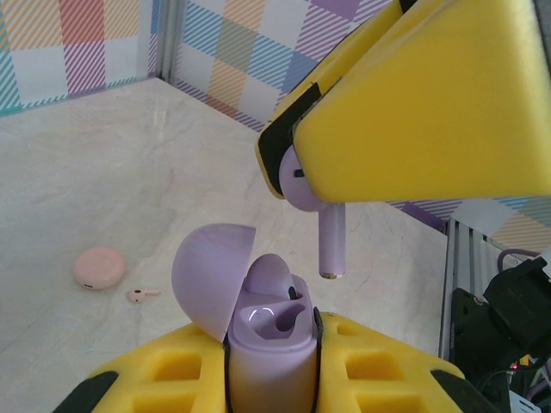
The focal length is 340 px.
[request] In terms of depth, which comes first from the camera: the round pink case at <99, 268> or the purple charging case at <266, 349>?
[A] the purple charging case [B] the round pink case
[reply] [A]
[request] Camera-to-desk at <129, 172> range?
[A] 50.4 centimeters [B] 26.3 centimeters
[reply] [A]
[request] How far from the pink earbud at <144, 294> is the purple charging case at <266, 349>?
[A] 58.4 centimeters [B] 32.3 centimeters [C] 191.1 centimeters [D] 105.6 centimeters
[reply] [B]
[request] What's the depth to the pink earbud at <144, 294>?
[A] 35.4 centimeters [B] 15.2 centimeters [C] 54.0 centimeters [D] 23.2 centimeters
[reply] [A]
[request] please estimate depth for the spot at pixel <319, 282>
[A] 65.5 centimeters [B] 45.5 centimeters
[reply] [B]
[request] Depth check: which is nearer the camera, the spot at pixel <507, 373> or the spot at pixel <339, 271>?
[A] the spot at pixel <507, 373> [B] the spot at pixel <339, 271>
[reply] [B]
